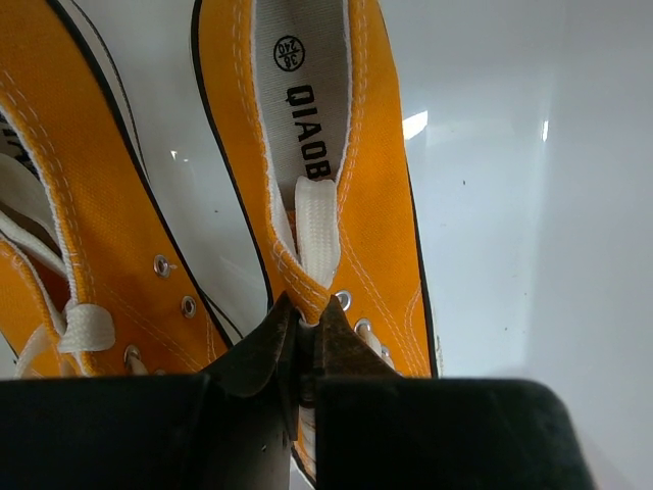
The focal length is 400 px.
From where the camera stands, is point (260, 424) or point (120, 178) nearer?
point (260, 424)

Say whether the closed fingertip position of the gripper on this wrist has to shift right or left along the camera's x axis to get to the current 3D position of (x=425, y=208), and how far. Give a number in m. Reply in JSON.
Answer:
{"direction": "right", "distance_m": 0.052}

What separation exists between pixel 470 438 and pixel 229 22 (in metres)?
0.115

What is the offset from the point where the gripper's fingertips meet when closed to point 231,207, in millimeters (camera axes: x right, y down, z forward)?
(-35, -34, 18)

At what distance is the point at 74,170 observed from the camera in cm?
10.2

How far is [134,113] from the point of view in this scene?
14.3 cm

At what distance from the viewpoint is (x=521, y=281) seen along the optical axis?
22.4 cm

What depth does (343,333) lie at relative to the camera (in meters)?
0.097

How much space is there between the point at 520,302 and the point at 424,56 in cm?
14.9

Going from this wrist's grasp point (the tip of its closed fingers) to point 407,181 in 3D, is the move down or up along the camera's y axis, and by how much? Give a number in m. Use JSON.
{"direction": "up", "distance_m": 0.040}

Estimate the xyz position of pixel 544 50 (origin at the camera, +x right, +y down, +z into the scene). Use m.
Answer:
(0.092, -0.085, 0.169)

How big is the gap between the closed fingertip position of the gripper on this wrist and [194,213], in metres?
0.061

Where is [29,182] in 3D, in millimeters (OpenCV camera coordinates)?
(-84, -19, 110)

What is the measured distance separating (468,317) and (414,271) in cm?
9.7

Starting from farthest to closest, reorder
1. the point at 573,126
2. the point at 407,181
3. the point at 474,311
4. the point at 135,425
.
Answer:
the point at 474,311 > the point at 573,126 > the point at 407,181 > the point at 135,425

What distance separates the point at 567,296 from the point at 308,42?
0.590ft

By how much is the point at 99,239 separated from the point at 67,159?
22 millimetres

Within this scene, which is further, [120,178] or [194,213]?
[194,213]

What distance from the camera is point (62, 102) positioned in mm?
101

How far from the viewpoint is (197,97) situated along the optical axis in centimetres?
14.6

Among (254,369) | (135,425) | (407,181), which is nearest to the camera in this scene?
(135,425)

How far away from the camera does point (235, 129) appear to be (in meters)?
0.116

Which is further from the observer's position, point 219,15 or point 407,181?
point 407,181

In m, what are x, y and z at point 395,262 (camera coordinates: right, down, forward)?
(0.024, 0.004, 0.143)

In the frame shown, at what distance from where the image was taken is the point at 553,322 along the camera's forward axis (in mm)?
223

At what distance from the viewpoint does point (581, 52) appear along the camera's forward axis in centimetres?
16.5

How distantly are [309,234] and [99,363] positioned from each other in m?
0.065
